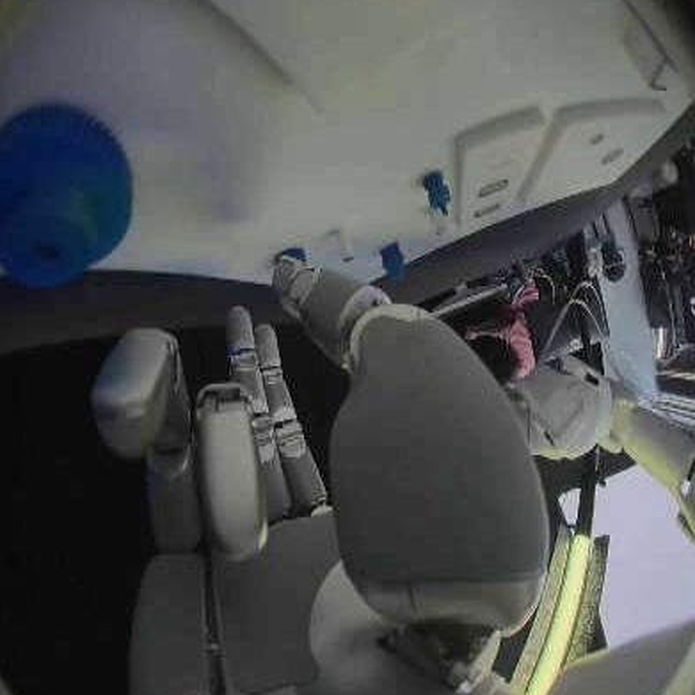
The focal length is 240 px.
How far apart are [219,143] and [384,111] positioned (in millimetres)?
65

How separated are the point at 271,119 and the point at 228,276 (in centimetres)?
11.2

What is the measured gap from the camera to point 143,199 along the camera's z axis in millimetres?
69

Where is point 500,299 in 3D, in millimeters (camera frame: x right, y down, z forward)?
(1043, -279, 1457)

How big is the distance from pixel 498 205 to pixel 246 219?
200 millimetres

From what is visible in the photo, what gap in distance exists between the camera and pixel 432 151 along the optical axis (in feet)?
0.369

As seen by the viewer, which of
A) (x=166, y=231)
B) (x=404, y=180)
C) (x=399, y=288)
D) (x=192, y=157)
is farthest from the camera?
(x=399, y=288)

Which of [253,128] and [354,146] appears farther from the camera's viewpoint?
[354,146]

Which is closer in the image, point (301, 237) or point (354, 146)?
point (354, 146)

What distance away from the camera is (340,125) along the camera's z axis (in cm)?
8.3

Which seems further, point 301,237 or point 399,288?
point 399,288

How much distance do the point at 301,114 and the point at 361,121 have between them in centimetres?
2.6

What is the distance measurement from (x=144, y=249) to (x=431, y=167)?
0.527ft

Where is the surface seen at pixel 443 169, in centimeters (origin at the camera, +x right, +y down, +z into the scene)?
(6.0, -8.8, 12.9)

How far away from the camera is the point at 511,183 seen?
146mm

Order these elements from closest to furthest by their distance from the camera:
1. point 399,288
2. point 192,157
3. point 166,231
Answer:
point 192,157 < point 166,231 < point 399,288

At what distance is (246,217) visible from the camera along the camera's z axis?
11.4 centimetres

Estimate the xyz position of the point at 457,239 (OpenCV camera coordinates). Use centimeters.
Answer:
(12.9, -10.3, 25.8)

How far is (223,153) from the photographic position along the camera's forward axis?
7.3cm

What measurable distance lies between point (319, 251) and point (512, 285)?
4.859 feet

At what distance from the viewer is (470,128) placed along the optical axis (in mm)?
98

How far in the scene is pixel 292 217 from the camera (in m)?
0.131

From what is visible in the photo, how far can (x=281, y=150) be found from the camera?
0.278 feet
